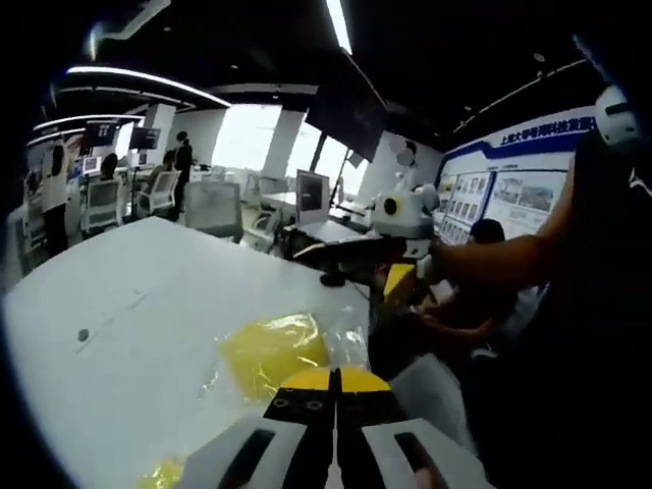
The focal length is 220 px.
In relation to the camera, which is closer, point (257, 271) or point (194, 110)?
point (257, 271)

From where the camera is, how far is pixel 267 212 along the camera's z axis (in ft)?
7.29

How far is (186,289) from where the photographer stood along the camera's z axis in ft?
1.56

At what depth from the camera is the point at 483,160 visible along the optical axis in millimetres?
2057

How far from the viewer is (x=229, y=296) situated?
516 mm

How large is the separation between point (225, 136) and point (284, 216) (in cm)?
395.4

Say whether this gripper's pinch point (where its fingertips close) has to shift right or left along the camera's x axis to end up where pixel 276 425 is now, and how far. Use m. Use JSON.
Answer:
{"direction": "left", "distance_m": 0.017}

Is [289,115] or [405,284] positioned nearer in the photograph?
[405,284]

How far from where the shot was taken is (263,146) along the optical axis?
417.7 centimetres

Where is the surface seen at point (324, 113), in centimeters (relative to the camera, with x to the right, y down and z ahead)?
(-4.3, -53.0, 60.8)

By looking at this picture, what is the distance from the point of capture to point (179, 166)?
2.24 m

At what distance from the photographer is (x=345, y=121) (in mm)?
720

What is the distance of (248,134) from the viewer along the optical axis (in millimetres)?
4062

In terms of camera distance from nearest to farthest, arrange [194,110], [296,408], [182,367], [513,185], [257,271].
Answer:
[296,408]
[182,367]
[257,271]
[513,185]
[194,110]

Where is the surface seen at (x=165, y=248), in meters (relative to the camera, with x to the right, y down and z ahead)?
(-0.634, -0.070, 0.610)

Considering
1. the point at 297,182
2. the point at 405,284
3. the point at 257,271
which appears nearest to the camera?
the point at 405,284

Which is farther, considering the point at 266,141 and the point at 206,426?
the point at 266,141

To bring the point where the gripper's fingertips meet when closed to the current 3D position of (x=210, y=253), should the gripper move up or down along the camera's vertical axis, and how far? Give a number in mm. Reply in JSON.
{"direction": "up", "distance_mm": 100}

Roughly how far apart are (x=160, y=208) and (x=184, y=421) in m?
2.96

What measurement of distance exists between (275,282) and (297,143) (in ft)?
14.85

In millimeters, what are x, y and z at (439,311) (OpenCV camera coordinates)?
(482, 209, 917)

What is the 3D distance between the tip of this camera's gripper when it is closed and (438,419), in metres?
0.24

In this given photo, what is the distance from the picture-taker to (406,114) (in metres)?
3.07

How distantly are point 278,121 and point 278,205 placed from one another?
3338 millimetres

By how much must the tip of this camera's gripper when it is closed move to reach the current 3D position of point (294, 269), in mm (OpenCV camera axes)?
(-148, -41, 642)

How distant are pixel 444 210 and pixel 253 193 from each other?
3.80 meters

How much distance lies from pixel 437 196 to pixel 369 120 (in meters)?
0.86
